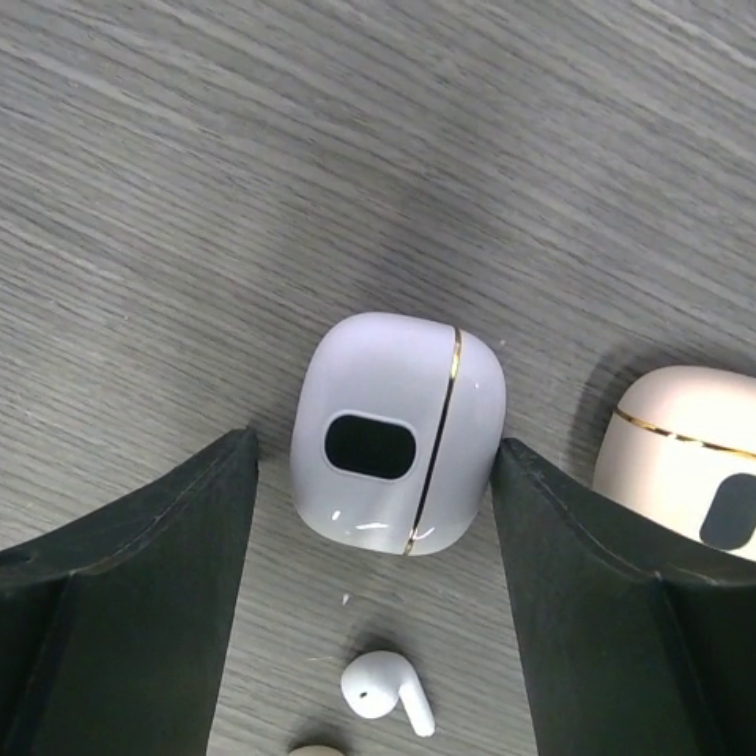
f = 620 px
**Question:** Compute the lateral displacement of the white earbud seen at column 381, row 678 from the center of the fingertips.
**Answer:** 0.3 cm right.

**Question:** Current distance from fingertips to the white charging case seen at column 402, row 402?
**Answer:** 2.7 cm.

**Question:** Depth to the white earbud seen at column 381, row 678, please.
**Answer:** 15.8 cm.

